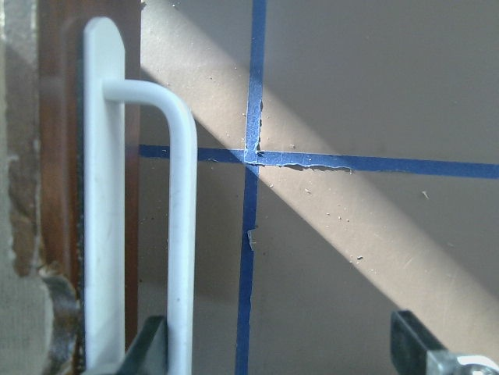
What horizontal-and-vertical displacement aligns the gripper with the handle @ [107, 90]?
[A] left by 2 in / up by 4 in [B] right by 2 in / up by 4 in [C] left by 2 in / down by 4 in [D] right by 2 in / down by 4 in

A

